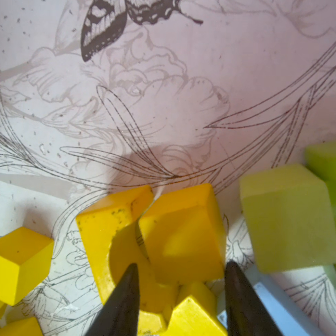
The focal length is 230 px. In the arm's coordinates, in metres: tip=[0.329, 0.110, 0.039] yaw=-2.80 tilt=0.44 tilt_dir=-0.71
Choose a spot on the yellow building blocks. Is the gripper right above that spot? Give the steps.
Yellow building blocks: at (182, 225)
Going straight down, the gripper lands at: (183, 275)
Error right in the image: about 0.000 m
Error up in the image: about 0.021 m
Image right, in the arm's axes = (cos(yaw), sin(yaw)) = (cos(-2.80), sin(-2.80)) = (-0.942, -0.335)
Image up, in the arm's axes = (-sin(yaw), cos(yaw)) = (0.335, -0.942)
Move = error right * image right + error up * image up = 0.000 * (-0.942, -0.335) + 0.021 * (0.335, -0.942) = (0.007, -0.020) m
Goal = tip + move = (0.329, 0.110) + (0.007, -0.020) = (0.336, 0.090) m
Length of the move = sqrt(0.007^2 + (-0.020)^2) = 0.021 m
Lined up (within 0.02 m)? 0.021 >= 0.02, so no
